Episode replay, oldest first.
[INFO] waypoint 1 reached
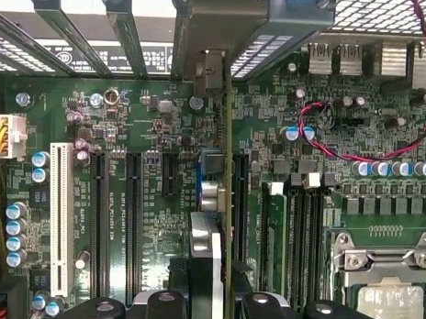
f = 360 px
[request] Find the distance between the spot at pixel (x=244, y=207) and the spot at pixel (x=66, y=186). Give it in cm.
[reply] Approx. 10.3 centimetres
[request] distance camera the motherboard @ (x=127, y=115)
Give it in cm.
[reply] Approx. 20.9 centimetres
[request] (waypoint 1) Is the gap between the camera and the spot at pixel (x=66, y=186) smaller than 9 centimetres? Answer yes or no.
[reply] No
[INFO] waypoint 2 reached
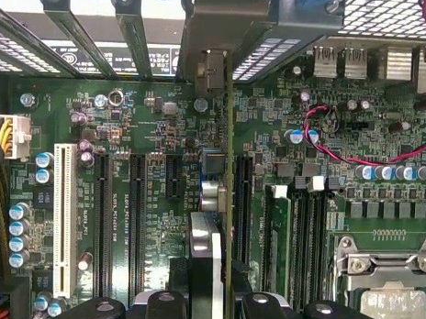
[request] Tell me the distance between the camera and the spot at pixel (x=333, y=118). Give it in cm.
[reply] Approx. 22.3 centimetres
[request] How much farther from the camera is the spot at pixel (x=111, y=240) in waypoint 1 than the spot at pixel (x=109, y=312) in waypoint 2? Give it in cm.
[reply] 11.8 centimetres
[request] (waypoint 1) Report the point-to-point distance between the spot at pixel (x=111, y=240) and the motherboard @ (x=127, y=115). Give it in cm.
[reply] Approx. 7.4 centimetres
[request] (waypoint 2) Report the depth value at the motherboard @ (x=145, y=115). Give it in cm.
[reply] Approx. 21.0 centimetres
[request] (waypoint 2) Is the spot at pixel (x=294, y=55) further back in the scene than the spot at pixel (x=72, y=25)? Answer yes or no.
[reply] Yes
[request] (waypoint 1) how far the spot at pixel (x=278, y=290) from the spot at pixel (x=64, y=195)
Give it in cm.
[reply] Approx. 13.4 centimetres
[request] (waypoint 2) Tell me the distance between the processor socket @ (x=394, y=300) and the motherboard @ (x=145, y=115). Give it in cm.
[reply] Approx. 19.0 centimetres
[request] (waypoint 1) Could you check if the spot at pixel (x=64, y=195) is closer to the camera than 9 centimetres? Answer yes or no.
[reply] No
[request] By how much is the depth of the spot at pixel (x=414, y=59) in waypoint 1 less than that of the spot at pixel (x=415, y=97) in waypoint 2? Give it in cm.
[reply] 3.0 centimetres
